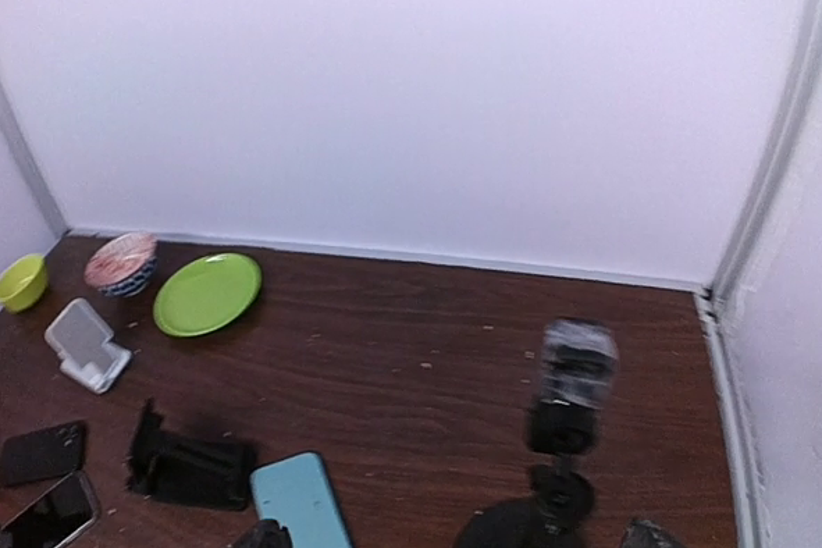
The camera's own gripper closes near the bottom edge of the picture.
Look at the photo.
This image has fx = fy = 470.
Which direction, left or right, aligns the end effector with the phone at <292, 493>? left
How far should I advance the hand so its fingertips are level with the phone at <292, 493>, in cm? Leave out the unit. 22.2
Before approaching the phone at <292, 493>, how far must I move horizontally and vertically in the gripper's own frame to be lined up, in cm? left by 14.3; down by 23.6
